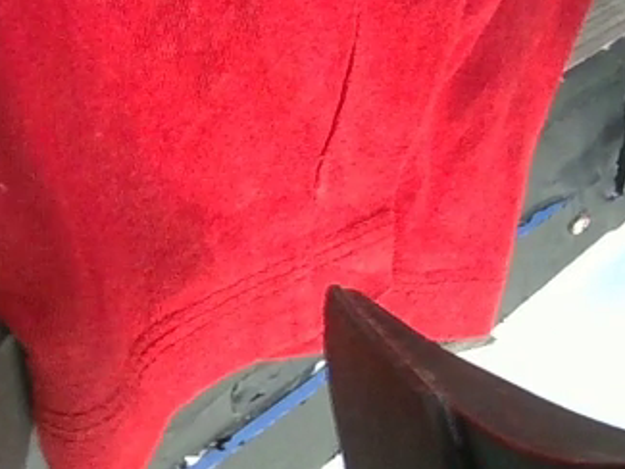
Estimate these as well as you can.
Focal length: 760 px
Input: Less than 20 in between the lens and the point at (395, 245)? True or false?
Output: true
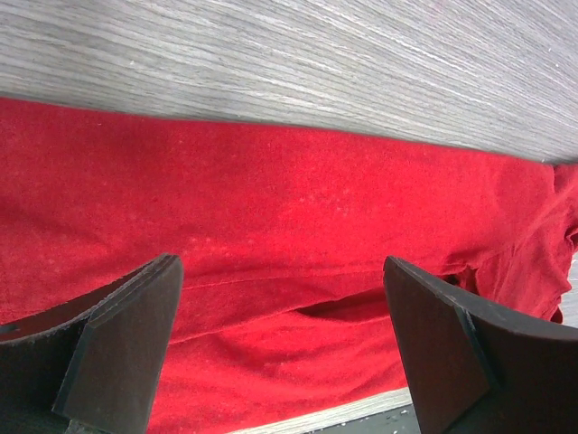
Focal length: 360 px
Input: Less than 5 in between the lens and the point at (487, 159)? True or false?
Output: false
